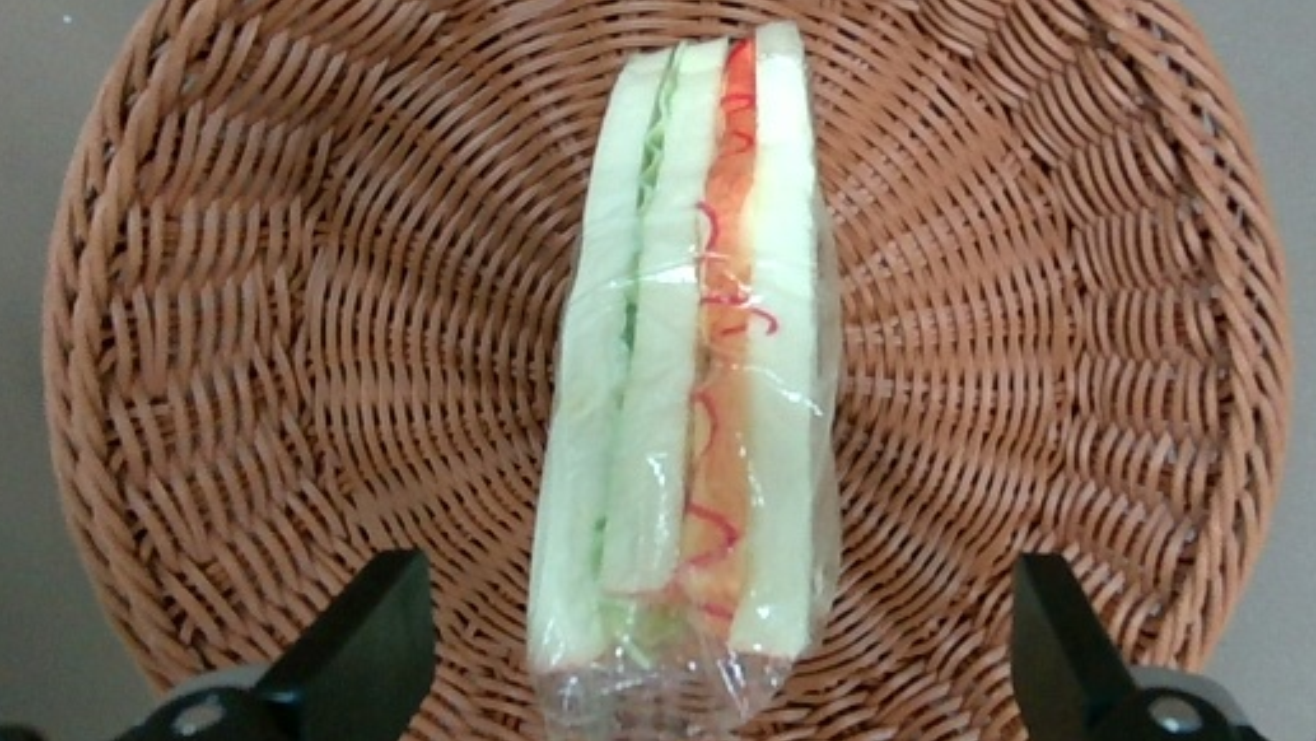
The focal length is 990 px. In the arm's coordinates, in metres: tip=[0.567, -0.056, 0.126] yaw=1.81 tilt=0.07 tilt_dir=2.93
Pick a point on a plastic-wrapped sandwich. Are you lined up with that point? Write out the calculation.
Plastic-wrapped sandwich: at (693, 439)
Spot straight below the gripper: (730, 566)
Error right in the image ≈ -0.006 m
Error up in the image ≈ 0.018 m
Image right, in the arm's axes = (cos(yaw), sin(yaw)) = (cos(1.81), sin(1.81)) = (-0.237, 0.972)
Image up, in the arm's axes = (-sin(yaw), cos(yaw)) = (-0.972, -0.237)
Move = error right * image right + error up * image up = -0.006 * (-0.237, 0.972) + 0.018 * (-0.972, -0.237) = (-0.016, -0.010) m
Goal = tip + move = (0.567, -0.056) + (-0.016, -0.010) = (0.551, -0.066) m
Length of the move = sqrt((-0.016)^2 + (-0.010)^2) = 0.019 m
Lined up (within 0.02 m)? 0.019 < 0.02, so yes
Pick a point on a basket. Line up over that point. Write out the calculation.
Basket: at (1052, 210)
Spot straight below the gripper: (730, 566)
Error right in the image ≈ 0.086 m
Error up in the image ≈ 0.051 m
Image right, in the arm's axes = (cos(yaw), sin(yaw)) = (cos(1.81), sin(1.81)) = (-0.237, 0.972)
Image up, in the arm's axes = (-sin(yaw), cos(yaw)) = (-0.972, -0.237)
Move = error right * image right + error up * image up = 0.086 * (-0.237, 0.972) + 0.051 * (-0.972, -0.237) = (-0.070, 0.072) m
Goal = tip + move = (0.567, -0.056) + (-0.070, 0.072) = (0.497, 0.016) m
Length of the move = sqrt((-0.070)^2 + 0.072^2) = 0.100 m
Lined up before the move (within 0.02 m)? 0.100 >= 0.02, so no
